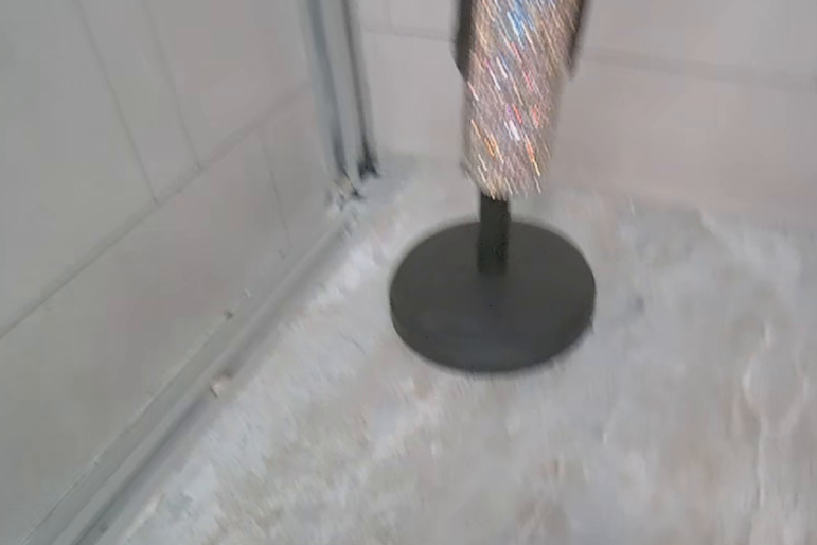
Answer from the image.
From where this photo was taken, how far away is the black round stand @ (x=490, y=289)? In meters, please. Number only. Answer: 0.372
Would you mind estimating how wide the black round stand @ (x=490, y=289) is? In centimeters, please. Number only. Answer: 10.4
